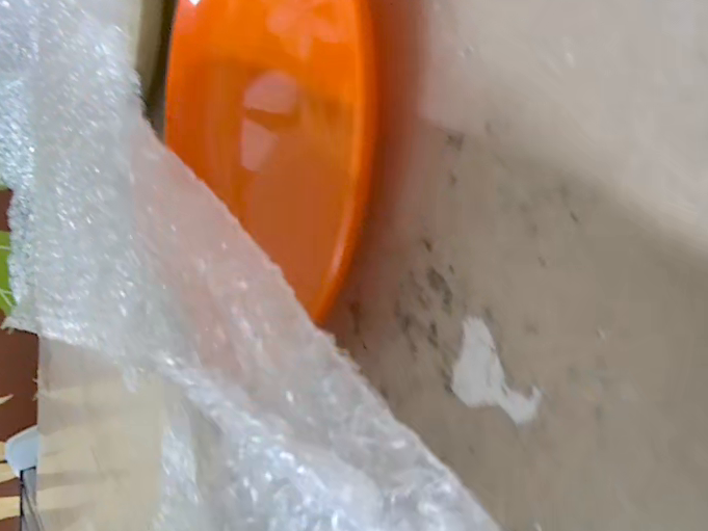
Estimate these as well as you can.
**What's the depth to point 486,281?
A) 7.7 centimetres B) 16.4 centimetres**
B) 16.4 centimetres

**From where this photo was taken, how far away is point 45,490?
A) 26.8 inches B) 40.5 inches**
A) 26.8 inches

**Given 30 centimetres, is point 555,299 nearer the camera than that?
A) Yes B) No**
A) Yes

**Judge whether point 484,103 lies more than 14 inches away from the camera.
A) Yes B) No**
B) No

